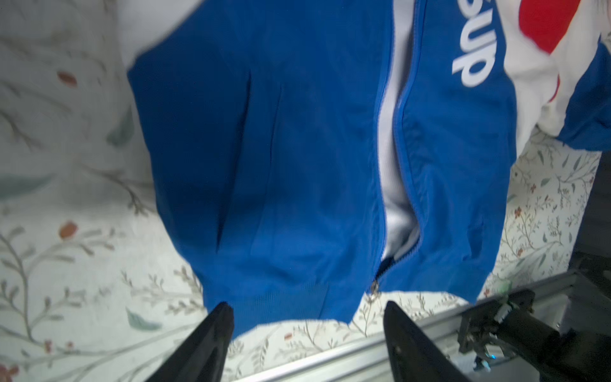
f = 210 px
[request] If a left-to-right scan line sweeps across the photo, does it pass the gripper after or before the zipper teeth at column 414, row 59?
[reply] before
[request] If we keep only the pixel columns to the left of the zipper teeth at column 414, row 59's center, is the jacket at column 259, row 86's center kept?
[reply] yes
